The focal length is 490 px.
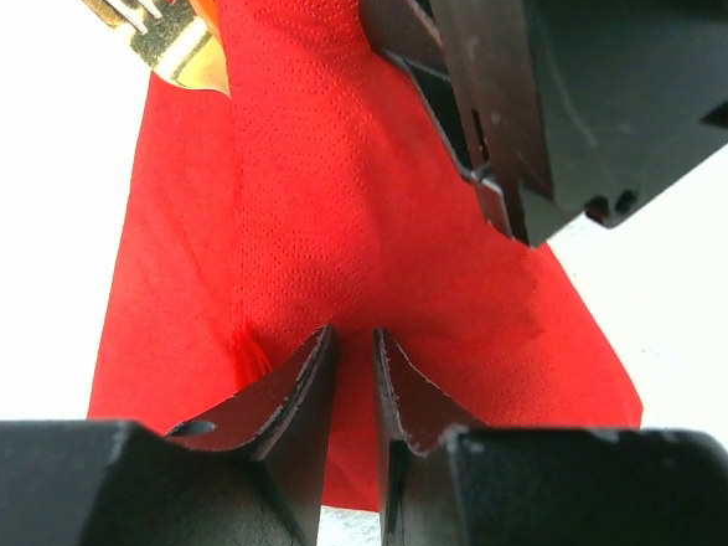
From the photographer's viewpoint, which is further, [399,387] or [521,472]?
[399,387]

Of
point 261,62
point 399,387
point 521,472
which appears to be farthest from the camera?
point 261,62

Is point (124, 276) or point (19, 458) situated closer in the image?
point (19, 458)

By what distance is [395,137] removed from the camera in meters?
0.14

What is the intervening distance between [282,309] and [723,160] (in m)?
0.14

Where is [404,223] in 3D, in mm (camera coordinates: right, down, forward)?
(12, -14, 143)

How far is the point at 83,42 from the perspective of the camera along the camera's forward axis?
137 millimetres

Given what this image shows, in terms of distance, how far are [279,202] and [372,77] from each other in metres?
0.04

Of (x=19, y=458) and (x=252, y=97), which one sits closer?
(x=19, y=458)

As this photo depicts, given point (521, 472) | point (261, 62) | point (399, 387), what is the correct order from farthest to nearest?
1. point (261, 62)
2. point (399, 387)
3. point (521, 472)

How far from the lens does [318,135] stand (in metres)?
0.14

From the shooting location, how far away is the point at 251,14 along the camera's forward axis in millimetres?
133

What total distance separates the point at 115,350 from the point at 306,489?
9.1 cm

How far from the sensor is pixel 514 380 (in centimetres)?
14.9

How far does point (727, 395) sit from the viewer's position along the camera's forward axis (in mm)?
160

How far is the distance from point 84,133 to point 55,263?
4.0 centimetres

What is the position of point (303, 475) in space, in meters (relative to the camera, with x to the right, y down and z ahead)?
(-0.011, 0.036, 0.087)

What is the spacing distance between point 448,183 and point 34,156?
4.75 inches

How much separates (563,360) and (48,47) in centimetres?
17.5

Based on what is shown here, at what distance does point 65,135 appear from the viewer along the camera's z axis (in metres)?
0.14

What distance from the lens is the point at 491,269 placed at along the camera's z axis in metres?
0.14

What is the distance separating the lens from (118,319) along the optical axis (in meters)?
0.15

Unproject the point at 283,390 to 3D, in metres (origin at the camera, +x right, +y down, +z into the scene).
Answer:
(-0.015, 0.022, 0.092)
